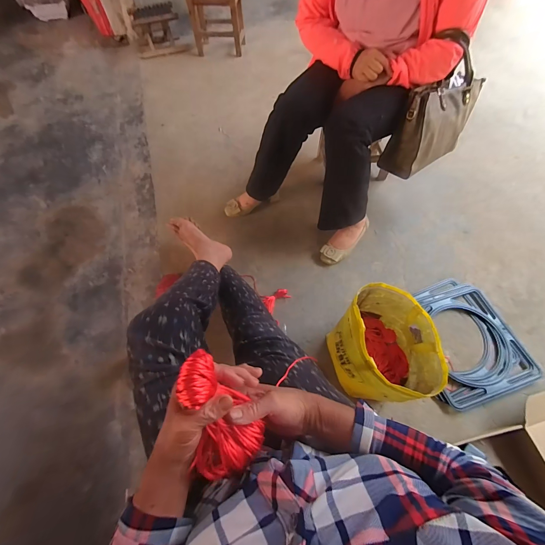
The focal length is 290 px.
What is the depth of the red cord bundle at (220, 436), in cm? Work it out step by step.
Opposite edges: (200, 349), (228, 477)
Real size: about 15.6 cm
Size in the image = sqrt((228 - 200)^2 + (477 - 349)^2) = 131 px
Distance from the camera = focal length * real size / size in the image = 290 * 15.6 / 131 = 34.5 cm
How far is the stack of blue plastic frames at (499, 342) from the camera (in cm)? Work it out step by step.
Opposite edges: (447, 279), (493, 399)
Real size: about 40.7 cm
Size in the image = sqrt((493 - 447)^2 + (399 - 279)^2) = 129 px
Distance from the camera = focal length * real size / size in the image = 290 * 40.7 / 129 = 91.5 cm
